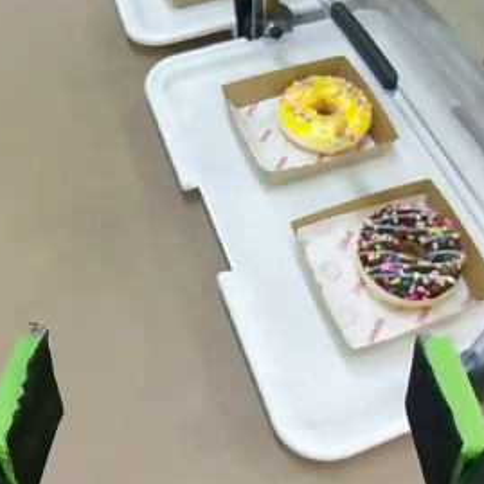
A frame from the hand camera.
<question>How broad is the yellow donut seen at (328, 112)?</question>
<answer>approximately 9.0 cm</answer>
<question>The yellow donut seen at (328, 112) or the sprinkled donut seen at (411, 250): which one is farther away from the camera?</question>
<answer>the yellow donut</answer>
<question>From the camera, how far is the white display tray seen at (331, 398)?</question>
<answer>approximately 48.5 cm</answer>
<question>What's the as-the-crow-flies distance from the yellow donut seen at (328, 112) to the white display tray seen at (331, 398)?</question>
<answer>approximately 29.3 cm</answer>
